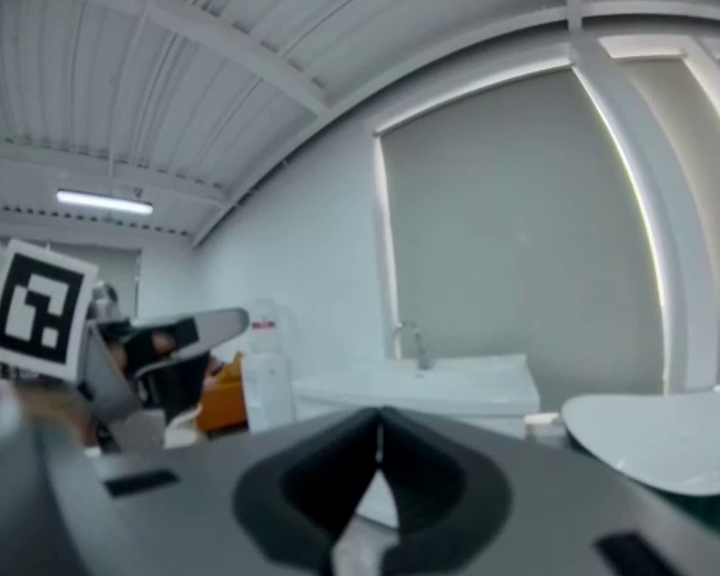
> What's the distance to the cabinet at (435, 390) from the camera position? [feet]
~2.4 ft.
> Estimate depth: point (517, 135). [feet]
~3.5 ft.
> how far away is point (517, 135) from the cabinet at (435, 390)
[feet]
~4.9 ft.
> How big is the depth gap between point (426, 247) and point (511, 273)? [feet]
~1.1 ft.
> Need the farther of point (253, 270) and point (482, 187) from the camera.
Point (253, 270).
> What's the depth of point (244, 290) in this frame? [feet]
~8.3 ft.
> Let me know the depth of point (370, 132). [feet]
~5.3 ft.
